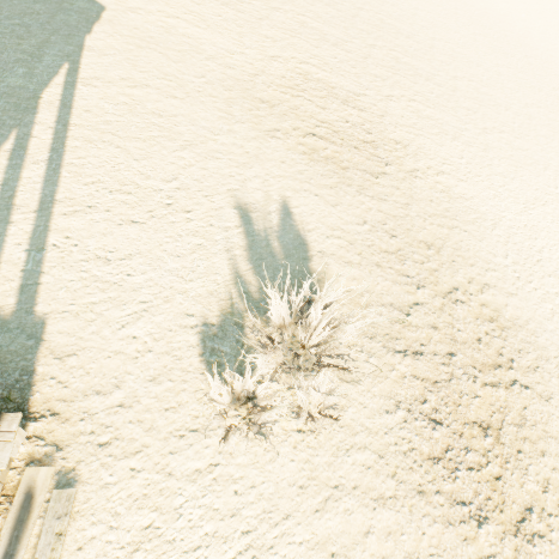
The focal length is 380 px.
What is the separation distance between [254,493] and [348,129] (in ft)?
27.5

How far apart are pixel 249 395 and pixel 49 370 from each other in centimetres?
225

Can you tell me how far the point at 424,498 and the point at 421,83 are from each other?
13.2 m

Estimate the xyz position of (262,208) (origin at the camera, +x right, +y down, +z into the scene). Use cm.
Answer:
(-27, -131, 708)

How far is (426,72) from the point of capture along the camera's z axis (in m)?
13.8

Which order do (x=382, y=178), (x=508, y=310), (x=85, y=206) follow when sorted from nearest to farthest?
(x=85, y=206) < (x=508, y=310) < (x=382, y=178)

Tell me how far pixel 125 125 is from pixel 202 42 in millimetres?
4349

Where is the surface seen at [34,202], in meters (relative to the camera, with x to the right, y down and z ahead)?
(-3.48, -1.12, 5.86)

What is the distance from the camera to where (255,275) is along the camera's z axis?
6160 millimetres

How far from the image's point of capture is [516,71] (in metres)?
17.8

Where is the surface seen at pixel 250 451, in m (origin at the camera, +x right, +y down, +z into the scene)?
(-0.31, 2.02, 4.68)

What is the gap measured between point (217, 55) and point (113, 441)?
9.26 meters

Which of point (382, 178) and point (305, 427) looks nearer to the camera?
point (305, 427)

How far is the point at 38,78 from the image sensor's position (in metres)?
7.43

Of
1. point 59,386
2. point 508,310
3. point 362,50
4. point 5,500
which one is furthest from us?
point 362,50

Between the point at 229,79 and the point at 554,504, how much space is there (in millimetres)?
10447

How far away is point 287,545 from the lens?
13.9 ft

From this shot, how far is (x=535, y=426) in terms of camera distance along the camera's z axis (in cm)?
592

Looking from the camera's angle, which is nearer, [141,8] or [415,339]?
[415,339]

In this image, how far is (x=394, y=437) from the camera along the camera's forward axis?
5217 millimetres

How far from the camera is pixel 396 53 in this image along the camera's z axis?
14.0 meters

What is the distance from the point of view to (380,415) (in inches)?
210

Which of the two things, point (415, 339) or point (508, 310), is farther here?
point (508, 310)
